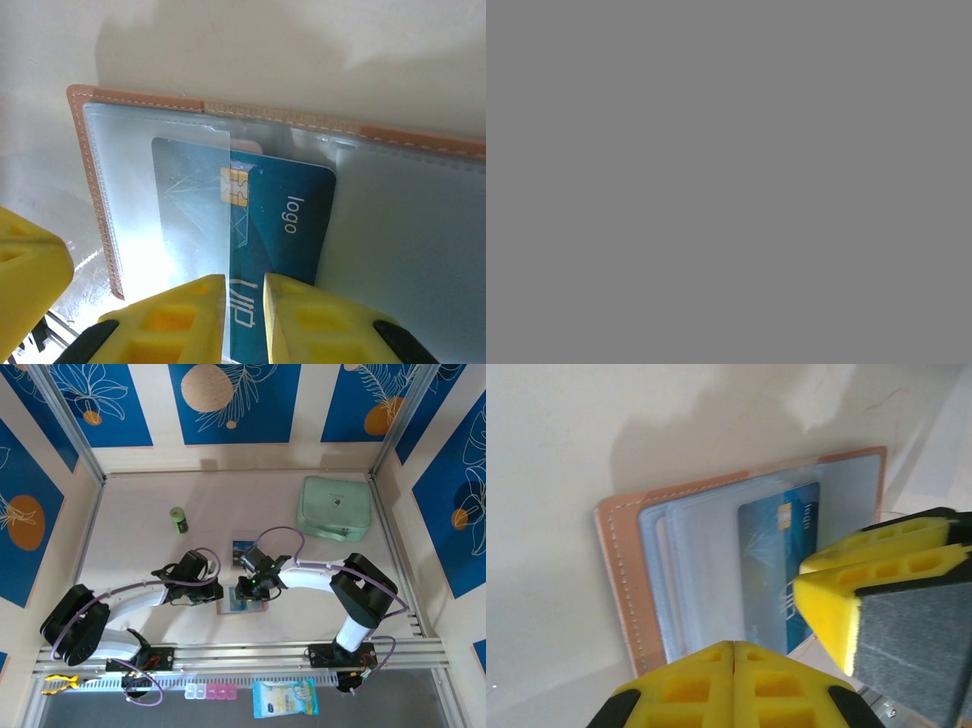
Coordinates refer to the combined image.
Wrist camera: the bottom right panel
camera range gap the blue credit card at (778, 564) over the surface at (654, 476) ... 3 centimeters
camera range gap the surface at (857, 434) over the surface at (690, 466) ... 5 centimeters
camera range gap the surface at (759, 641) over the surface at (569, 547) ... 5 centimeters
camera range gap the surface at (886, 429) over the surface at (644, 502) ... 8 centimeters
